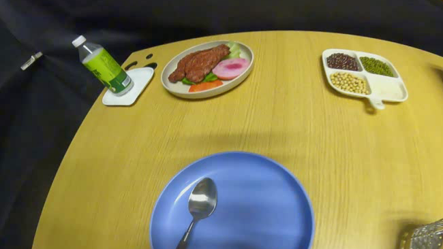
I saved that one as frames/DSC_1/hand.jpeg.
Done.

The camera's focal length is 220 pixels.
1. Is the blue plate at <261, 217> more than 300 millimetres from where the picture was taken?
Nope.
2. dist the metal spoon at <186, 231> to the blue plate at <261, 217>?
97 millimetres.
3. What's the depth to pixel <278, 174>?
273 millimetres.
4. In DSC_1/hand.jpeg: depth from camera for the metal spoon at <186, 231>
247 millimetres.
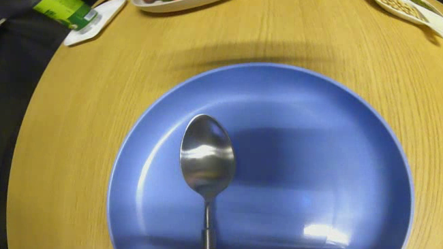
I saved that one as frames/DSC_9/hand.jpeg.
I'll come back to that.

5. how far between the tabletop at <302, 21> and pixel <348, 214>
212 millimetres.
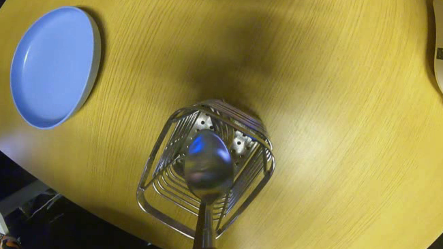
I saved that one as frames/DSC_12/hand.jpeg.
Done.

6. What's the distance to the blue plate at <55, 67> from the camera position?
250 millimetres.
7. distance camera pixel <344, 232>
220 millimetres.
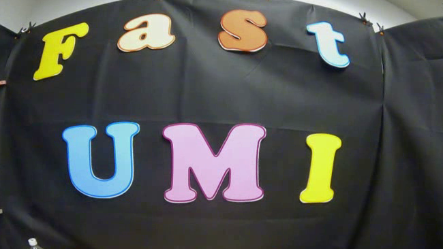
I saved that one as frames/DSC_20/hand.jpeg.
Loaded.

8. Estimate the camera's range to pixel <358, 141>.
827 millimetres.
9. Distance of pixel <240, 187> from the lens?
754 millimetres.
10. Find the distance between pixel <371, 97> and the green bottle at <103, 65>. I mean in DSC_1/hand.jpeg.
554 millimetres.
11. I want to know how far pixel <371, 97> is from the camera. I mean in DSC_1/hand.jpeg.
312 millimetres.
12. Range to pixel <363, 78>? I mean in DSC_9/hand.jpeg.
159 millimetres.
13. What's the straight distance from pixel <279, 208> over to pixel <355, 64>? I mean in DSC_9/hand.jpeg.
155 millimetres.
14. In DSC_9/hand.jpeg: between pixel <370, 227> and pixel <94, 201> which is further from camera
Pixel <94, 201>.
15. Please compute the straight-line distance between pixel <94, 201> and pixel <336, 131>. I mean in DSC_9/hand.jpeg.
233 millimetres.
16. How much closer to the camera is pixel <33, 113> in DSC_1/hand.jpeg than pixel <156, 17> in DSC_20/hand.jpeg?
183 millimetres.
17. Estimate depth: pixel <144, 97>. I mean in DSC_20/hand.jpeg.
781 millimetres.
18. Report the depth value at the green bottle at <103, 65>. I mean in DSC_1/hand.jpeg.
467 millimetres.
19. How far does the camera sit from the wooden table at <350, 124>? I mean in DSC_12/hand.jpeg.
201 millimetres.
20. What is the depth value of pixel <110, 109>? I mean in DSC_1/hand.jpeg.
529 millimetres.
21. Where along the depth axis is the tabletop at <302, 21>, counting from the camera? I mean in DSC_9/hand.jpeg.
204 millimetres.
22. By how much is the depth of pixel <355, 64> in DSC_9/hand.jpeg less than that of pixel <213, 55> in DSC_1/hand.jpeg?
322 millimetres.
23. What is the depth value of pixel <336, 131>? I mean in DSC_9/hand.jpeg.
141 millimetres.
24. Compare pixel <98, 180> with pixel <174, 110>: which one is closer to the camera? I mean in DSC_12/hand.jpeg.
Pixel <174, 110>.
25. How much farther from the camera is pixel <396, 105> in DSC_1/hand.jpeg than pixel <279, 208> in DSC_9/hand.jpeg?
171 millimetres.
